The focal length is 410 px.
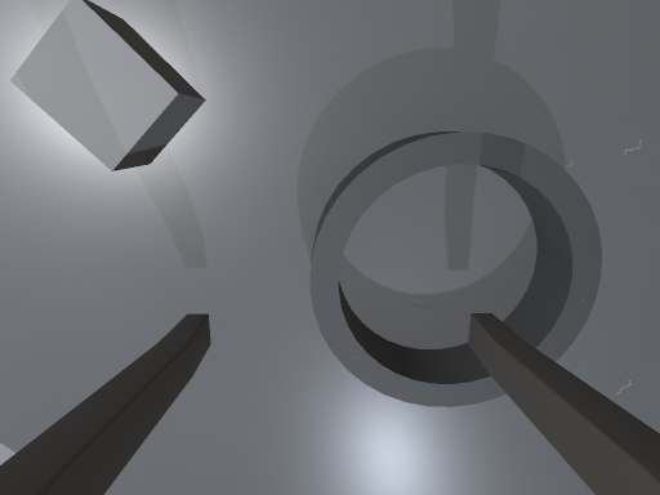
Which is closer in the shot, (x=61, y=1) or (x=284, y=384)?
(x=61, y=1)

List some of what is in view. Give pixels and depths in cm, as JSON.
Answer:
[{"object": "block", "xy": [107, 87], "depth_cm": 11.6}]

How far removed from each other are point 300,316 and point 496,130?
0.327ft

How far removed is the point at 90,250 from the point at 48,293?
0.085ft

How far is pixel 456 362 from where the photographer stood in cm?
15.7

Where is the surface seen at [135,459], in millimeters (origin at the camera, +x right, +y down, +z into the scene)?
(-86, 93, 183)

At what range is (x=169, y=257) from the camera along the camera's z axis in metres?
0.158

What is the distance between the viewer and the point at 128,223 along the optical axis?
0.505 feet

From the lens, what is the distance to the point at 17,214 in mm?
153

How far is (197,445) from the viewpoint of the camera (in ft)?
0.593

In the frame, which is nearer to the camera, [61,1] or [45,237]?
[61,1]

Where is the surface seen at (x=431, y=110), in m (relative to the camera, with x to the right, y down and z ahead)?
(0.035, -0.047, 0.143)

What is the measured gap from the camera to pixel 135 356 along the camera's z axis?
16.9 centimetres

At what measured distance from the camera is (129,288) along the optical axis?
16.1cm

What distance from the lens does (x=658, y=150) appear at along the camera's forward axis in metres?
0.147

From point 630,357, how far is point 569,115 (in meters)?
0.103

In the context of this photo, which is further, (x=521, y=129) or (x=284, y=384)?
(x=284, y=384)

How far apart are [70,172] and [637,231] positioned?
0.687ft
